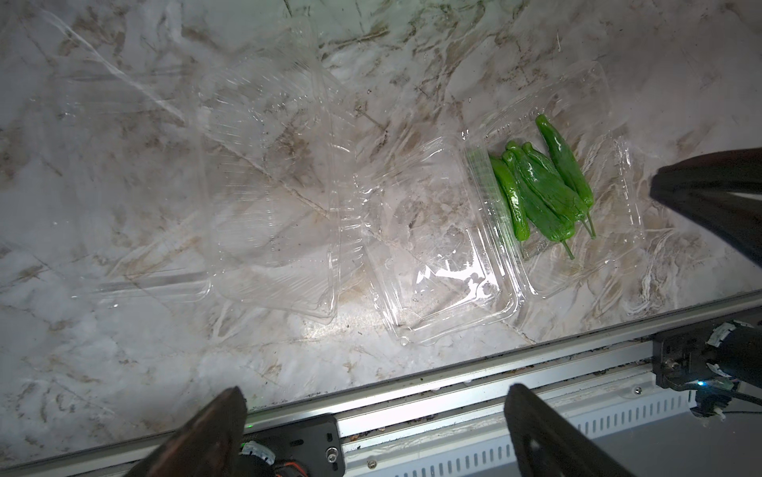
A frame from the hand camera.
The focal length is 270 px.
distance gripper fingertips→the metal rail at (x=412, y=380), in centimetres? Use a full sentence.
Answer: From the fingertips, the distance to the metal rail at (x=412, y=380) comes to 23.2 cm.
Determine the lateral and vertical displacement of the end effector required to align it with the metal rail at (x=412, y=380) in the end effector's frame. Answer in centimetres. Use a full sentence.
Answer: Aligning the claw with the metal rail at (x=412, y=380) in the gripper's own frame takes 4.0 cm to the right and 17.6 cm down.
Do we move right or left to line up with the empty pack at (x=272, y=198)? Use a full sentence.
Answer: Measured against the claw, the empty pack at (x=272, y=198) lies left.
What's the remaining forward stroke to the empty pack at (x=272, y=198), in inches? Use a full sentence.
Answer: The remaining forward travel before the fingers are even with the empty pack at (x=272, y=198) is 7.5 in.
